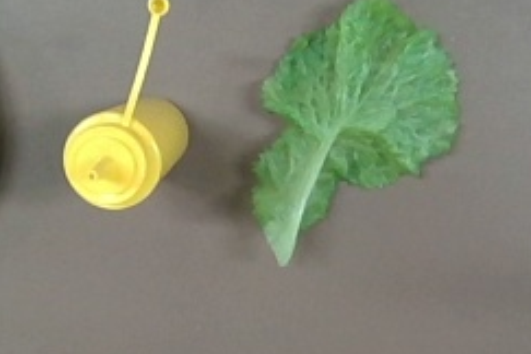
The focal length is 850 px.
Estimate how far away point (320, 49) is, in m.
0.531
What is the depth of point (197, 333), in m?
0.585
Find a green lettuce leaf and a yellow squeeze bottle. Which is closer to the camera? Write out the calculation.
Green lettuce leaf: at (366, 90), depth: about 52.3 cm
Yellow squeeze bottle: at (123, 149), depth: about 39.9 cm
Depths: 39.9 < 52.3
Closer to the camera: yellow squeeze bottle
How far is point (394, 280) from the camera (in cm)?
57.6
